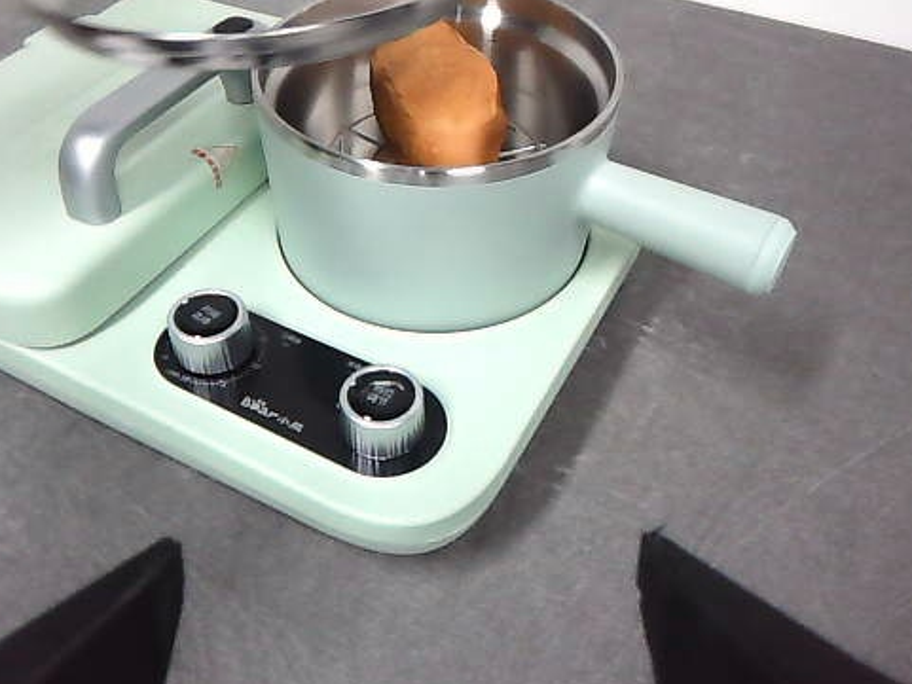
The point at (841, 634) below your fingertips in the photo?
yes
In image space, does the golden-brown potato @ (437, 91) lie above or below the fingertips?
above
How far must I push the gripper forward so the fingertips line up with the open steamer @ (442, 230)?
about 0.226 m
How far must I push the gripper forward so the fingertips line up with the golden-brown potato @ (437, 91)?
about 0.274 m
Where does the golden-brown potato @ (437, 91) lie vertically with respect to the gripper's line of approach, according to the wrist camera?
0.047 m up
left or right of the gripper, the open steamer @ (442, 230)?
right
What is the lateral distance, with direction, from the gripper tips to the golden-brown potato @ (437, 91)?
0.011 m to the right
